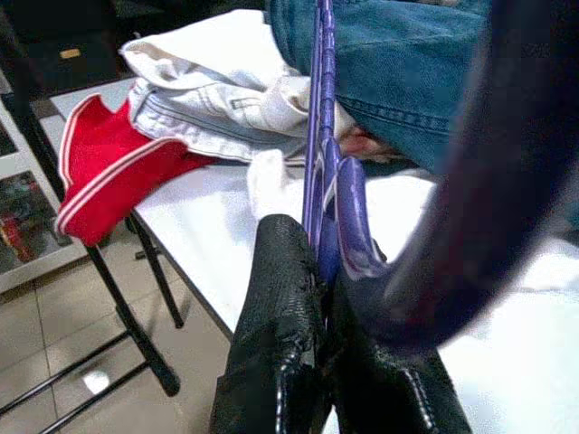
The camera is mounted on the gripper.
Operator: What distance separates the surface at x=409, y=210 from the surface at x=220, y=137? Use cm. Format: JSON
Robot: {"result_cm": 21.5}
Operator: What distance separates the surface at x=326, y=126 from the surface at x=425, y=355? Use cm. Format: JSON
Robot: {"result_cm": 9.7}
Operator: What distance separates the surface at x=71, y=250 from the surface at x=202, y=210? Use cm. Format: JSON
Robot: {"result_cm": 121.1}
